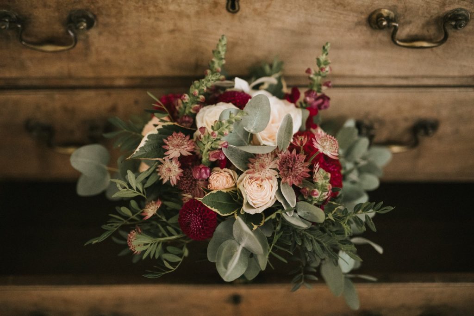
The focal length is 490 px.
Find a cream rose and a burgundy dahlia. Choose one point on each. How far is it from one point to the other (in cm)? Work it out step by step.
Cream rose: pixel (277, 120), depth ~ 59.5 cm
Burgundy dahlia: pixel (197, 220), depth ~ 56.0 cm
Offset across the image ~ 15.1 cm
Depth offset = 59.5 - 56.0 = 3.5 cm
Distance = sqrt(offset across the image**2 + depth offset**2) = sqrt(15.1**2 + 3.5**2) = 15.5 cm
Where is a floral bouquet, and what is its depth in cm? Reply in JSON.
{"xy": [241, 180], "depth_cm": 56.0}
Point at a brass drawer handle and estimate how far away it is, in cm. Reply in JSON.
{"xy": [391, 22], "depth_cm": 65.9}
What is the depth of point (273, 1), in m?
0.663
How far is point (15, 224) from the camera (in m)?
0.787
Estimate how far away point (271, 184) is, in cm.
54.5
